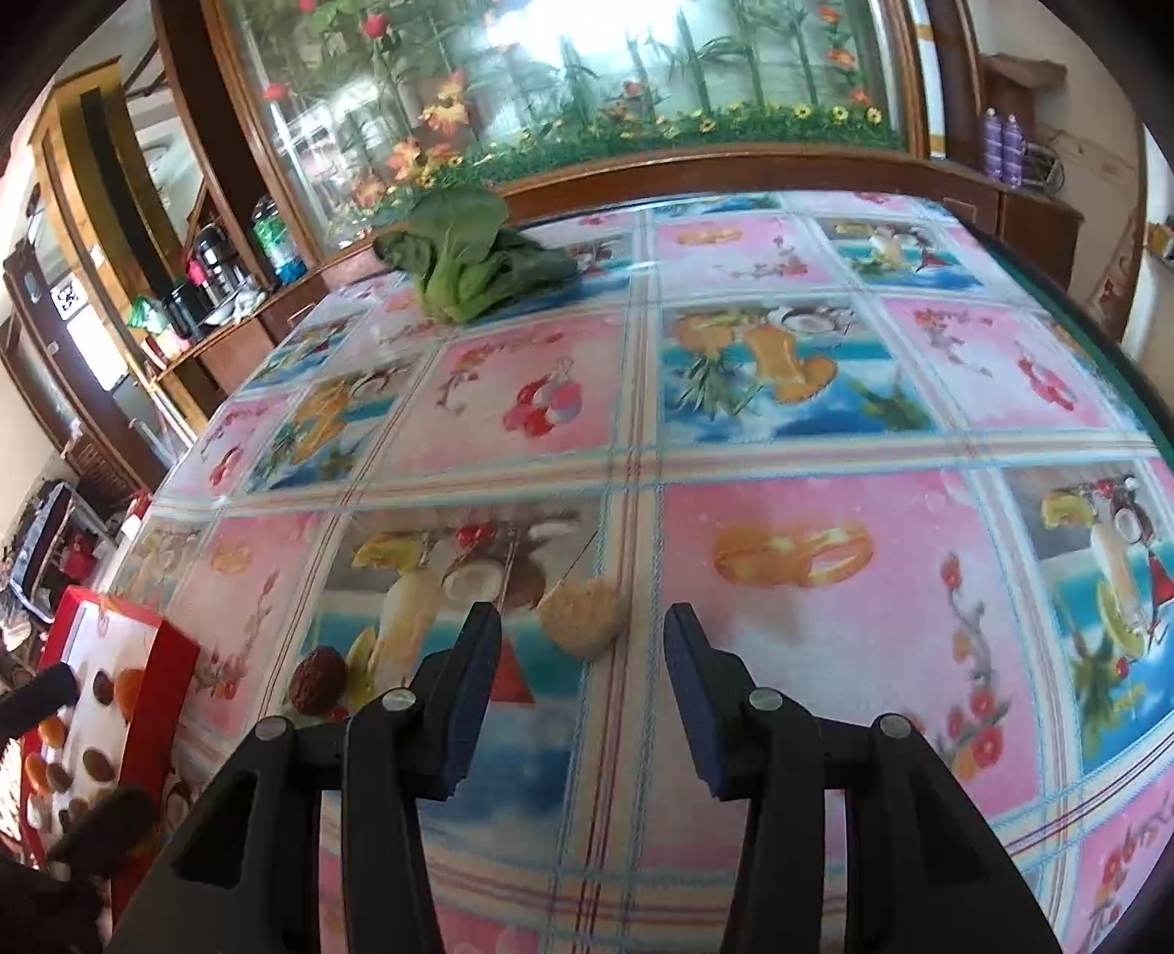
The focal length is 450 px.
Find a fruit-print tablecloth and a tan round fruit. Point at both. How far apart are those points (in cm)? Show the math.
Fruit-print tablecloth: at (808, 412), depth ≈ 17.4 cm
Tan round fruit: at (584, 615), depth ≈ 12.6 cm
Difference in the image plane ≈ 11.9 cm
Depth difference = 17.4 - 12.6 = 4.8 cm
Straight-line distance = sqrt(difference in the image plane^2 + depth difference^2) = sqrt(11.9^2 + 4.8^2) = 12.8 cm
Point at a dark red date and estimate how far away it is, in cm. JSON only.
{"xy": [318, 679], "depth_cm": 13.3}
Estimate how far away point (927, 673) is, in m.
0.096
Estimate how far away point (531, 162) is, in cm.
94.4
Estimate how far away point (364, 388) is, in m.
0.298
